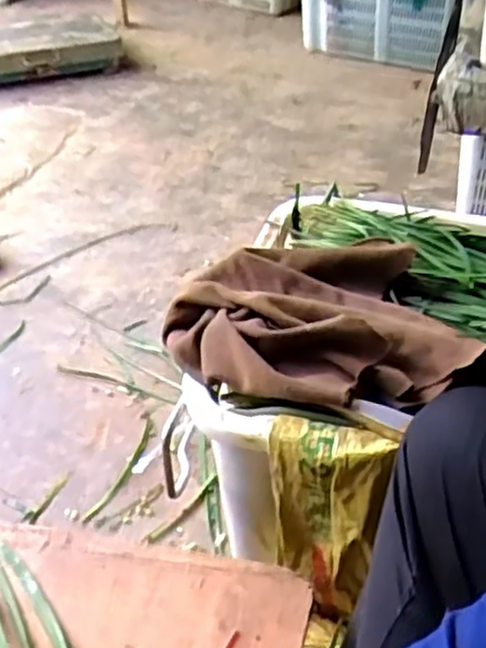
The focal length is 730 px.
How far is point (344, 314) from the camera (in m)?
0.742
